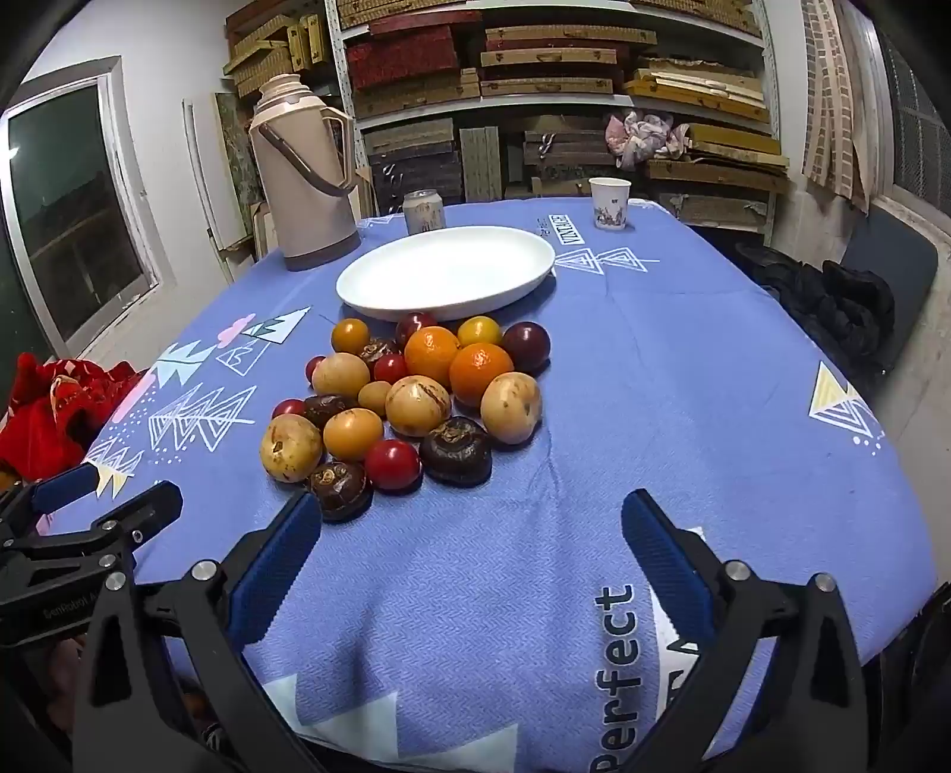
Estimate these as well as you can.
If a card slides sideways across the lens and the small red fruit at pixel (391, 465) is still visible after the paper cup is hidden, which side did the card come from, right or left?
right
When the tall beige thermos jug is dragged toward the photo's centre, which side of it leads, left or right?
right
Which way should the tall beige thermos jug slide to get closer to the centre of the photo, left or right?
right
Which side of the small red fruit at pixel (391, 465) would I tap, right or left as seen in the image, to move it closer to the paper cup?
left
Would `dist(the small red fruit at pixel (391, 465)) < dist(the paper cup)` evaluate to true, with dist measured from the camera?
yes
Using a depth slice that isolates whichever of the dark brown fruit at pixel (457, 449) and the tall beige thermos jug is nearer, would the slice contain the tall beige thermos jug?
no
